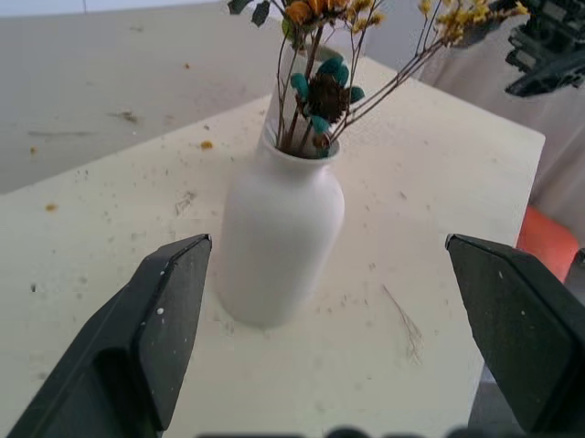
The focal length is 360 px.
camera depth of the bottle vase at pixel x=277, y=230 (mm) = 202
the bottle vase at pixel x=277, y=230 / the spot at x=407, y=353 distance (mm) = 153
the spot at x=309, y=108 vs the spot at x=530, y=162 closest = spot at x=309, y=108
distance from camera to the spot at x=296, y=289 (mm) = 243
farther from lens, the spot at x=407, y=353 or the spot at x=241, y=265 = spot at x=407, y=353
depth reading for the spot at x=109, y=138 (mm) = 390
